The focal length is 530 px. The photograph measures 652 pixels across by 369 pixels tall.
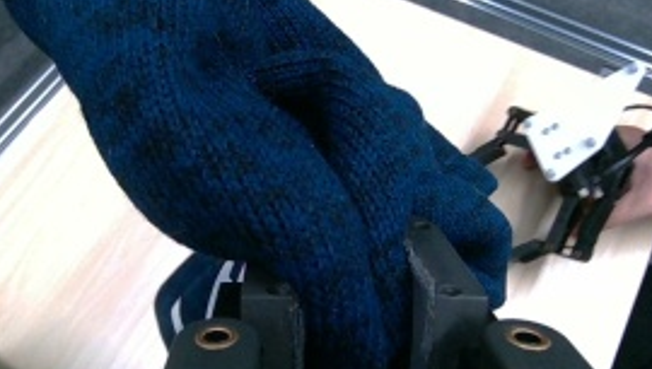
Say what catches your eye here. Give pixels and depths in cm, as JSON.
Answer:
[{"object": "knit", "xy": [266, 138], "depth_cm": 8.5}]

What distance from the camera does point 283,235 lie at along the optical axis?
0.081m

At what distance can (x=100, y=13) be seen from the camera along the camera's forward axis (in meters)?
0.087

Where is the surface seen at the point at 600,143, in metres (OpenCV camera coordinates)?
(0.194, -0.028, 0.387)

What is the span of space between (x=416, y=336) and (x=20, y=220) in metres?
0.521

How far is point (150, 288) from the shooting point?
1.529 feet

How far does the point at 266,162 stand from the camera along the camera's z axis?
0.083 m

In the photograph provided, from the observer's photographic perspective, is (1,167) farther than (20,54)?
No

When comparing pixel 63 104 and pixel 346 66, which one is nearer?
pixel 346 66

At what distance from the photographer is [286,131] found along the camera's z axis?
0.293 ft

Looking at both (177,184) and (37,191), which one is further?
(37,191)

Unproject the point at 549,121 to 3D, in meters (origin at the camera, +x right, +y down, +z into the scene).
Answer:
(0.170, -0.047, 0.415)

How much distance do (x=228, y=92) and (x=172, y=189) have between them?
0.062 ft

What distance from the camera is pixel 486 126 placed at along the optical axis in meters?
0.543

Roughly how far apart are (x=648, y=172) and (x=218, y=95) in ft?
1.414

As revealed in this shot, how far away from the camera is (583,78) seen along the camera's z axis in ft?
1.862

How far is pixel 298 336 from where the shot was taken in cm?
8.0
